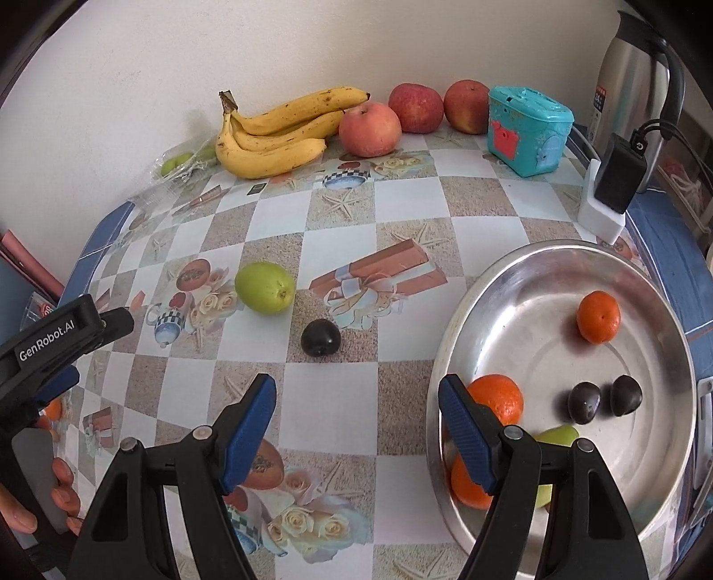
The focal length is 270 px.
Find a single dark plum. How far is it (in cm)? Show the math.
Position in the image: (320, 338)
Edges: (300, 341), (340, 334)
Size in the image = √((340 − 300)² + (341 − 334)²) = 41 px
Physical size ≈ 2.7 cm
Depth = focal length × physical size ÷ size in the image = 270 × 2.7 ÷ 41 = 17.8 cm
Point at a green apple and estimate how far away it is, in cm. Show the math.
Position in the image: (264, 288)
Edges: (265, 261), (265, 314)
Size in the image = 314 − 261 = 53 px
Physical size ≈ 3.9 cm
Depth = focal length × physical size ÷ size in the image = 270 × 3.9 ÷ 53 = 19.9 cm
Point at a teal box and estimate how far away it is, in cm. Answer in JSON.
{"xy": [528, 130], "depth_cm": 18.1}
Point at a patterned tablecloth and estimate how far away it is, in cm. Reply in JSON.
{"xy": [330, 393], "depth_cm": 17.3}
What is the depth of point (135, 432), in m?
0.18
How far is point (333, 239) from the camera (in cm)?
23.3
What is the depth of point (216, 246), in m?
0.27
